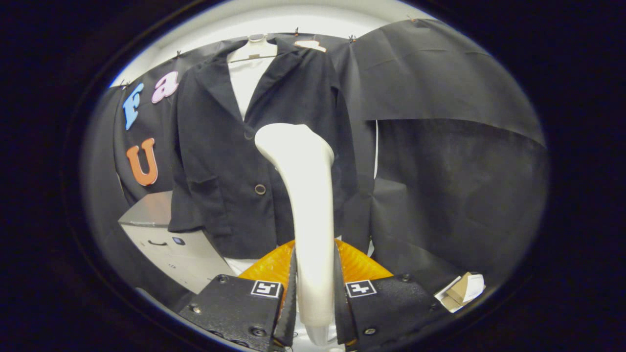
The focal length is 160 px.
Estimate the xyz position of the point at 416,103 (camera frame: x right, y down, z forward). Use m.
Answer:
(0.405, -0.348, 0.476)

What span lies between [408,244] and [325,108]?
3.242 feet

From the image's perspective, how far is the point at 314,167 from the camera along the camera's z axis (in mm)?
127

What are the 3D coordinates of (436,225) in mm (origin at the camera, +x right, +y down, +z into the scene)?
(613, 281, 599)

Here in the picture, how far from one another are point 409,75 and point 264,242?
86.0 centimetres

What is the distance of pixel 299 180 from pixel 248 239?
0.904ft

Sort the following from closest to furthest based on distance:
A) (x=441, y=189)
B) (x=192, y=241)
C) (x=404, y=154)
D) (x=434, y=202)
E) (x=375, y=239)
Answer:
(x=192, y=241), (x=441, y=189), (x=434, y=202), (x=404, y=154), (x=375, y=239)

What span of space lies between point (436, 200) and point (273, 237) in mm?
712

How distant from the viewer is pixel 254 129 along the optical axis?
279 millimetres

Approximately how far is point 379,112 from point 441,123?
333 mm

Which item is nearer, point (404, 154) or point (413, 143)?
point (413, 143)

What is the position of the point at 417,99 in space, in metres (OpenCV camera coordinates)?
(0.407, -0.370, 0.461)

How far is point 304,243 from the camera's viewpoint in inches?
4.32

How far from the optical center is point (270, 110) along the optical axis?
11.17 inches

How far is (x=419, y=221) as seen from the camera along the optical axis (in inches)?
27.97

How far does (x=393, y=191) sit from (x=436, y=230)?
37.0cm

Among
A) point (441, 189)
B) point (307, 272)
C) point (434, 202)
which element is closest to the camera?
point (307, 272)

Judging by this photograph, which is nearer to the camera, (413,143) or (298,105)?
(298,105)

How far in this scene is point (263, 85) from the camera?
255 millimetres

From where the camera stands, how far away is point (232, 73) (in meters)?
0.23

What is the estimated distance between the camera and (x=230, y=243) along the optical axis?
0.29m

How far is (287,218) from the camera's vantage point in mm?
331

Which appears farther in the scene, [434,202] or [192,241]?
[434,202]
